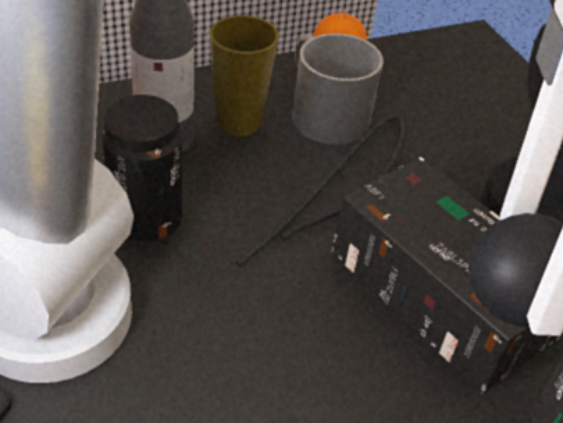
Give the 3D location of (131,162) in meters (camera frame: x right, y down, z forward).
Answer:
(-0.122, -0.040, 0.648)

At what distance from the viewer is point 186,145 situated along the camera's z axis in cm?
81.5

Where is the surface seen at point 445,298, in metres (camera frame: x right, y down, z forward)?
(0.126, 0.067, 0.627)

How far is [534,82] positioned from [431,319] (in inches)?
8.63

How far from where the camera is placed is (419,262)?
636 mm

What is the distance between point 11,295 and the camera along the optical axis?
54.1cm

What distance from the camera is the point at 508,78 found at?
954 millimetres

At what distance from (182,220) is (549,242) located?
0.421 m

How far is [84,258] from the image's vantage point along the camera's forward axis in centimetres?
56.2

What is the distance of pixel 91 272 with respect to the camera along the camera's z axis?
0.579 m

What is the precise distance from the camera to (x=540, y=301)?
1.215ft

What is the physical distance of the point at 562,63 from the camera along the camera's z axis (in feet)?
1.181

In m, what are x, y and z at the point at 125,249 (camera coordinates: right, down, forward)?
(-0.140, 0.034, 0.712)

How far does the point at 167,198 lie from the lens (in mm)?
689
